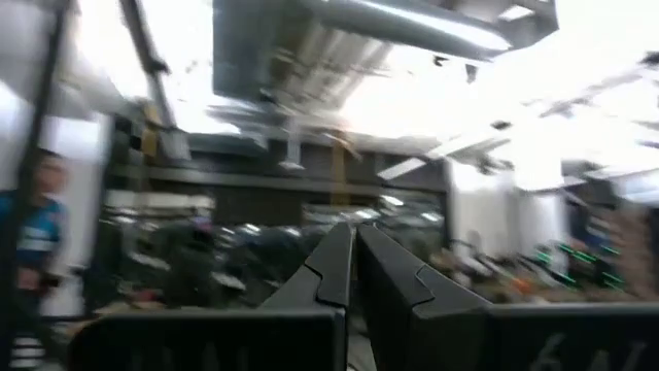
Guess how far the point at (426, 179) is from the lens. 454.2 cm
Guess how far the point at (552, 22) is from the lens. 221.0 cm
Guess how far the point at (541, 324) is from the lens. 3.5 cm
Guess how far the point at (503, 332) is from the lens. 3.5 cm
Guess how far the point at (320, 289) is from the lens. 6.4 cm
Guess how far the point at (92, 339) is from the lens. 3.4 cm
